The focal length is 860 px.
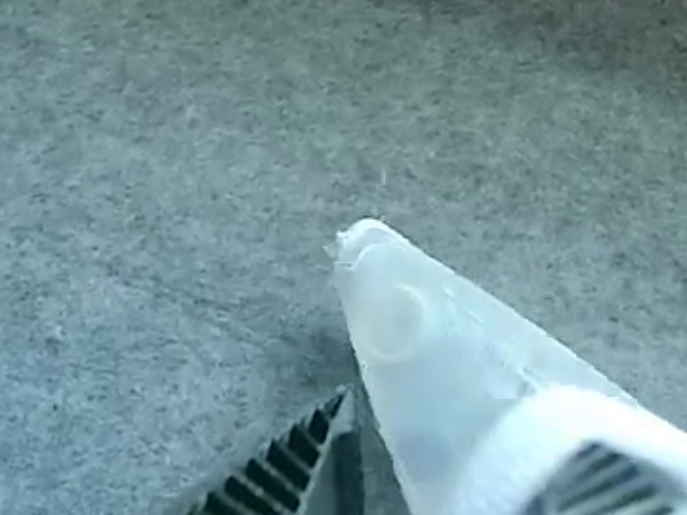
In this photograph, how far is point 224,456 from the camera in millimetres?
289

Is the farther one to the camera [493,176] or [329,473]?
[493,176]

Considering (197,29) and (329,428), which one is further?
(197,29)

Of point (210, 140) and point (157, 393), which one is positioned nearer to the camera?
point (157, 393)

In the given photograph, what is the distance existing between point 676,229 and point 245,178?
177 mm

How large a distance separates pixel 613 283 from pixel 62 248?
211 millimetres

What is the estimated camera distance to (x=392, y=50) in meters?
0.39

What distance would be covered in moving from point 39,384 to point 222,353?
6.2cm

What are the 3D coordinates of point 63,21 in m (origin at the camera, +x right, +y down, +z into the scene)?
(-0.123, -0.104, 0.392)

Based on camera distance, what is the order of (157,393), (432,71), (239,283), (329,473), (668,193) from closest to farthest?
(329,473) → (157,393) → (239,283) → (668,193) → (432,71)

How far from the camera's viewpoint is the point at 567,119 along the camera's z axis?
14.77 inches

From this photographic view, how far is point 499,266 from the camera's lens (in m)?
0.33

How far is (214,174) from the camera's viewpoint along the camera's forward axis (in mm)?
351

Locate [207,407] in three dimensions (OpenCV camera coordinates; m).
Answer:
(-0.047, 0.052, 0.299)

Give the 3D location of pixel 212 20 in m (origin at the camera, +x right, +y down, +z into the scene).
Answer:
(-0.059, -0.107, 0.398)

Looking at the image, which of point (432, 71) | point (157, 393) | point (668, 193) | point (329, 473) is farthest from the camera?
point (432, 71)

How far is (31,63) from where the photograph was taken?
37.8 cm

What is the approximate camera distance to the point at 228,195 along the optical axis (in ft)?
1.14

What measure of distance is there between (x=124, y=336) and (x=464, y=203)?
5.57 inches

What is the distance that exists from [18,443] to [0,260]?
2.87 inches

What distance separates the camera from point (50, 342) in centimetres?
31.0

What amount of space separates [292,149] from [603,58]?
0.15 meters

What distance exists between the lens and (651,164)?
1.192 feet
